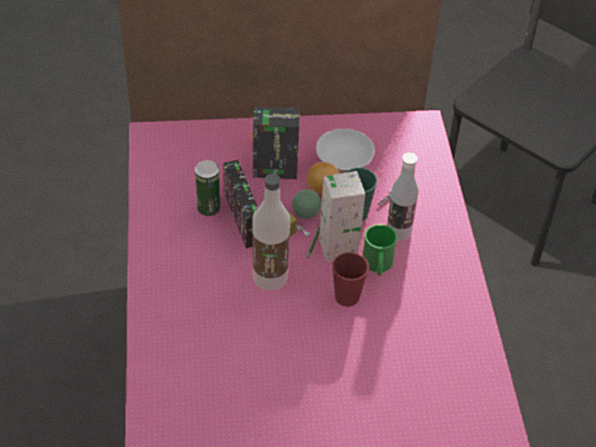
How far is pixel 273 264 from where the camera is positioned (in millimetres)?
2278

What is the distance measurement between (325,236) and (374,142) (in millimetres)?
389

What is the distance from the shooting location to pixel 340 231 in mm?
2331

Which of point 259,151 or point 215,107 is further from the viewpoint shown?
point 215,107

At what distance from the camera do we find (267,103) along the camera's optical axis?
2912 millimetres

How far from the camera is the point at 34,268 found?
3479mm

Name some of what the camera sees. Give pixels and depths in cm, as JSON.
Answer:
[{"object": "box", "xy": [239, 199], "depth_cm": 238.3}]

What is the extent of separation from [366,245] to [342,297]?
13.2 centimetres

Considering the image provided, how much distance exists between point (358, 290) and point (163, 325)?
41.3cm

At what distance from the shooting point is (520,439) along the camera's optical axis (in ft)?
6.933

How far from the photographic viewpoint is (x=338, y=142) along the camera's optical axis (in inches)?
103.74

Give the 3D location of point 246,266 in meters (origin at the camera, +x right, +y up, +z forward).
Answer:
(-0.113, -0.094, 2.382)

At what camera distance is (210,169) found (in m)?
2.391

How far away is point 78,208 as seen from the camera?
12.009 ft

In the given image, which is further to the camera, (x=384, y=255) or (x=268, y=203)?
(x=384, y=255)

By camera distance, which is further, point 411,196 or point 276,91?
point 276,91

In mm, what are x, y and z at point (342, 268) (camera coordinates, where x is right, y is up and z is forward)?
(93, -95, 2306)

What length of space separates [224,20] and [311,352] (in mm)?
918
